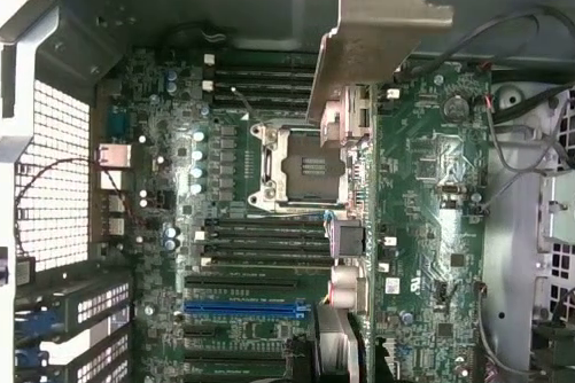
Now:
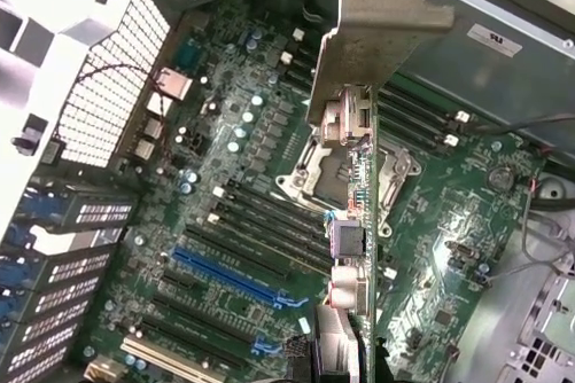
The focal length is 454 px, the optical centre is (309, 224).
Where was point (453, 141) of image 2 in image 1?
[396, 93]
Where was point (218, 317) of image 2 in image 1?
[251, 348]
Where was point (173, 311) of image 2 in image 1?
[208, 361]
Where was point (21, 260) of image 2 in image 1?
[43, 379]
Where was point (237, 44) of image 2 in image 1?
[158, 92]
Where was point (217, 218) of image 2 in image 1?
[209, 260]
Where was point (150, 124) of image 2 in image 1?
[112, 201]
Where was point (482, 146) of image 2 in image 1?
[425, 85]
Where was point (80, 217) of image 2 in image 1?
[81, 316]
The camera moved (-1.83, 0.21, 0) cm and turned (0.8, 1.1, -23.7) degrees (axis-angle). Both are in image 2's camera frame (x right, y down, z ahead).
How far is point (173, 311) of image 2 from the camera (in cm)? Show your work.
Match in image 1: (208, 361)
Lens distortion: small
Corrected for the turn = (208, 361) rotated by (-0.8, -1.1, 23.7) degrees = (150, 314)
Parallax in x = 150 - 173 = -23 px
Pixels from centre = 150 - 309 = -159 px
Depth = (focal length · move right - pixels from centre · move ahead) / parallax = (454 · (-1.83) - (-159) · 0) / (-23) = (-830.82 - 0) / (-23) = -830.82 / (-23) = 36.1 cm
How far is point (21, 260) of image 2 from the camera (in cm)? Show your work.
Match in image 1: (43, 379)
Lens distortion: small
Corrected for the turn = (43, 379) rotated by (-0.8, -1.1, 23.7) degrees = (-12, 264)
Parallax in x = -12 - 21 = -33 px
Pixels from centre = -12 - 309 = -321 px
Depth = (focal length · move right - pixels from centre · move ahead) / parallax = (454 · (-1.83) - (-321) · 0) / (-33) = (-830.82 - 0) / (-33) = -830.82 / (-33) = 25.2 cm
